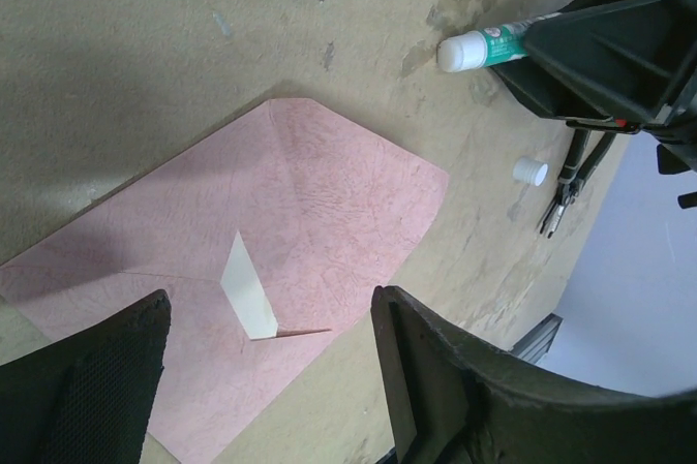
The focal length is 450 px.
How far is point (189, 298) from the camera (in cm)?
18.5
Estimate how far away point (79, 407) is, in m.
0.08
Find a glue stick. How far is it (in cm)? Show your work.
Position in the image: (483, 48)
Endpoints: (495, 26), (503, 61)
Apparent size = √((503 - 495)² + (61 - 26)²) = 36 px
True size ≈ 1.8 cm
Distance from the camera = focal length × true size / apparent size = 450 × 1.8 / 36 = 22.5 cm
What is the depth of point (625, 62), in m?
0.23
